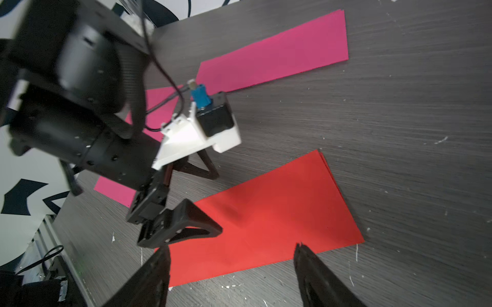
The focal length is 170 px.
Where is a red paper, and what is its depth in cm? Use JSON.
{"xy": [310, 46], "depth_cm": 28.5}
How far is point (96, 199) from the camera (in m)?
0.450
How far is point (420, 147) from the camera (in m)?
0.180
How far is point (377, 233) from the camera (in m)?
0.174
